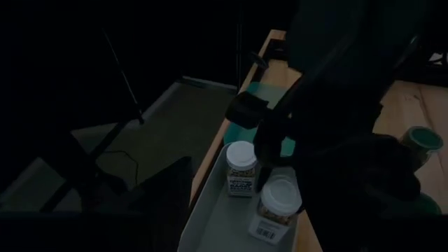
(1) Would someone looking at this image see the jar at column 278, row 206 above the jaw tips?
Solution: No.
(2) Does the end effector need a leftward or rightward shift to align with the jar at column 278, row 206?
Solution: Hmm, right.
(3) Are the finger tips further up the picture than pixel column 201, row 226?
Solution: Yes.
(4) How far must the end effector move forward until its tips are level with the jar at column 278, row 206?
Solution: That'd be 10.2 centimeters.
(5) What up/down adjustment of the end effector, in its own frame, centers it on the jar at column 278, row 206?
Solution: You'd move 10.5 centimeters down.
